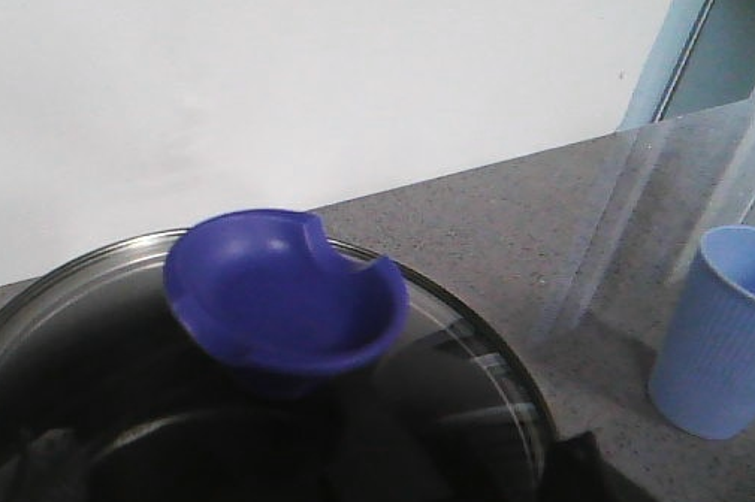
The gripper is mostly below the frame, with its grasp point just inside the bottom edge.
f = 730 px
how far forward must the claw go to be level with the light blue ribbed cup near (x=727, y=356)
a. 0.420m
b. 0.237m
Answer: b. 0.237m
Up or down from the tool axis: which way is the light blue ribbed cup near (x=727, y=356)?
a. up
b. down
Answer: b. down
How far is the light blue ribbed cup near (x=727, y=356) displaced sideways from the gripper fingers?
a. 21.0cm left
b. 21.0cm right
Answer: b. 21.0cm right
